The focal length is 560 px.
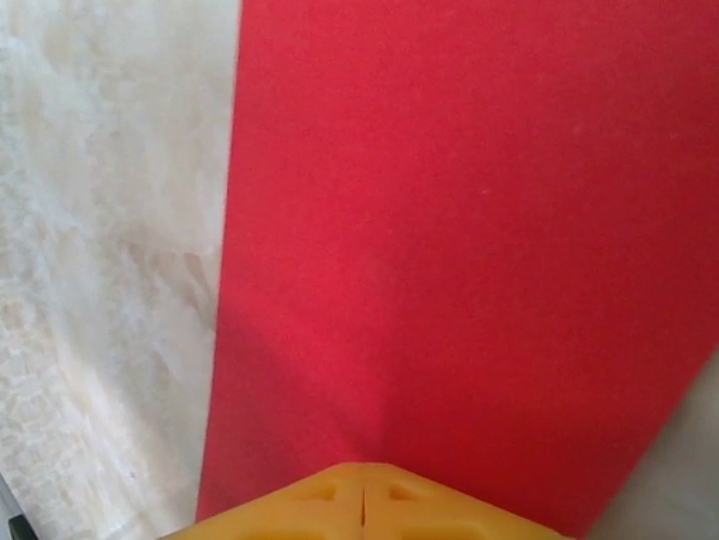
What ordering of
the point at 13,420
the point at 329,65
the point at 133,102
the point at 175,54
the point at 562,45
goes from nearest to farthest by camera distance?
the point at 562,45
the point at 329,65
the point at 175,54
the point at 133,102
the point at 13,420

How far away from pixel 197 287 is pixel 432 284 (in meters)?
0.079

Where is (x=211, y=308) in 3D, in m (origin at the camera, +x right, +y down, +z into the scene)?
(-0.038, 0.010, 0.143)

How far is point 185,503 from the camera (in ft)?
0.598

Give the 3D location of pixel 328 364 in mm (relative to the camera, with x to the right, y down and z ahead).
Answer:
(-6, 19, 112)

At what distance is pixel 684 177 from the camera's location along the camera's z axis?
61mm

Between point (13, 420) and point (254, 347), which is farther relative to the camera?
point (13, 420)

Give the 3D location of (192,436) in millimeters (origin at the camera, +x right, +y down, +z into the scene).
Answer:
(-51, 50, 168)

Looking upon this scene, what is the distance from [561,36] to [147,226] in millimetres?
127

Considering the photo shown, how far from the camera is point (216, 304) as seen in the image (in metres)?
0.140

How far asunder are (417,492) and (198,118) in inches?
3.75

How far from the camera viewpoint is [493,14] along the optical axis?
7.3 centimetres

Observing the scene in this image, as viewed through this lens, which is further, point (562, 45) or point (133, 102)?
point (133, 102)

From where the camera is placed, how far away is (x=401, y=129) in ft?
0.287

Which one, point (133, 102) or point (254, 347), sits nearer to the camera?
point (254, 347)

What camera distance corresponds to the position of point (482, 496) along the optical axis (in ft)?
0.294

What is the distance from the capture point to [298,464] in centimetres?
12.6

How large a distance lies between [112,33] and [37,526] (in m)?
0.369

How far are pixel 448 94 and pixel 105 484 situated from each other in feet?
0.782

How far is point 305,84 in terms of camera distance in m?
0.101

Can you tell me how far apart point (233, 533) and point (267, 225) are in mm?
66

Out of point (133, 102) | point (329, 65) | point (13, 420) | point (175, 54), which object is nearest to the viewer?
point (329, 65)

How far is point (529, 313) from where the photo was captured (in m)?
0.078
